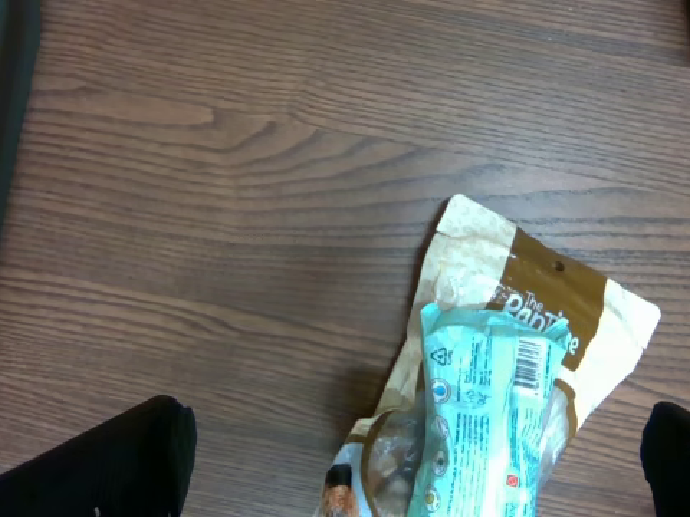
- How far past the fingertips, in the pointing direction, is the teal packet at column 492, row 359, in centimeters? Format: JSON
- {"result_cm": 12}
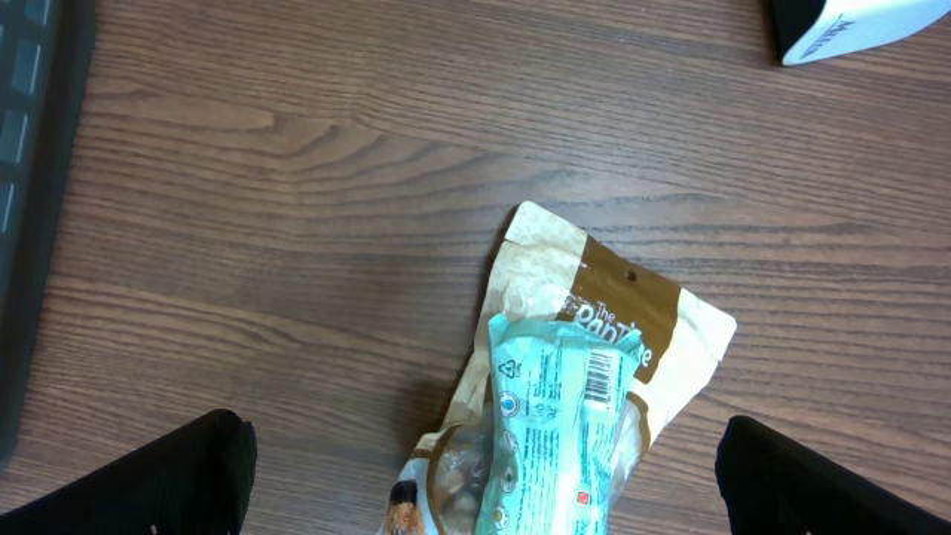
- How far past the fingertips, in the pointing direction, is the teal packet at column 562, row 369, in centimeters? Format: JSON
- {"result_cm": 13}
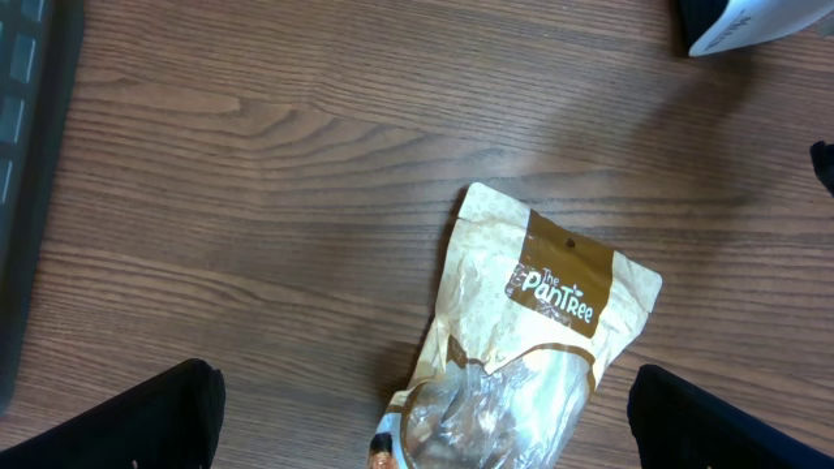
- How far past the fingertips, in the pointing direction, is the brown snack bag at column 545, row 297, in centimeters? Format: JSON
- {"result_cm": 15}
